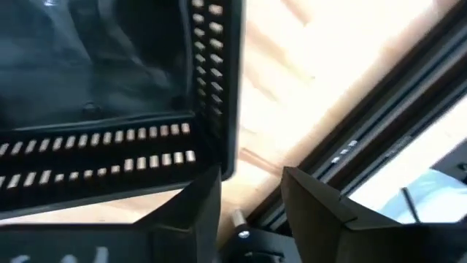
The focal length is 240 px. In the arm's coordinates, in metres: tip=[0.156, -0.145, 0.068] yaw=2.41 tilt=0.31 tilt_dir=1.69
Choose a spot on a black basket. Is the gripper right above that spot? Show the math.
Black basket: at (85, 163)
Going straight down, the gripper lands at: (239, 140)
Gap right in the picture ≈ -0.089 m
Gap up in the picture ≈ -0.017 m
Picture right, in the arm's axes = (cos(yaw), sin(yaw)) = (cos(2.41), sin(2.41)) = (-0.744, 0.668)
Picture up, in the arm's axes = (-sin(yaw), cos(yaw)) = (-0.668, -0.744)
Move = gap right × picture right + gap up × picture up = -0.089 × (-0.744, 0.668) + (-0.017) × (-0.668, -0.744) = (0.078, -0.047) m
Target = tip + move = (0.156, -0.145) + (0.078, -0.047) = (0.234, -0.192) m
Length of the move = √(0.078² + (-0.047)²) = 0.091 m
Lined up (within 0.02 m)? 0.091 ≥ 0.02, so no
